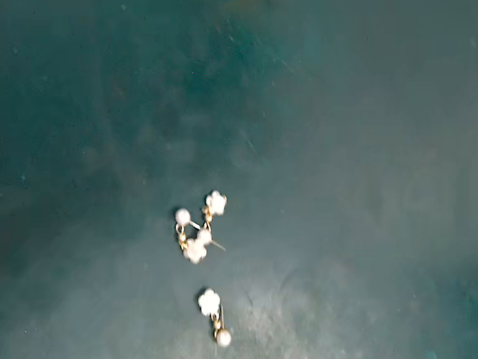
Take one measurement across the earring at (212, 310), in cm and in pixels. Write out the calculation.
True size ≈ 3.1 cm
Opposite edges: (205, 290), (226, 347)
Apparent size = √((226 - 205)² + (347 - 290)²) = 61 px
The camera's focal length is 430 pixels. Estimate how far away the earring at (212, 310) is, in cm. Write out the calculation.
Distance from the camera = focal length × true size / apparent size = 430 × 3.1 / 61 = 21.9 cm
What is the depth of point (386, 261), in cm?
29.4
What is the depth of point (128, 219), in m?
0.217
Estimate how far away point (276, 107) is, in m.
0.270
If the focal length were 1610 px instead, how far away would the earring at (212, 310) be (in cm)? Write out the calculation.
Distance from the camera = focal length × true size / apparent size = 1610 × 3.1 / 61 = 81.8 cm
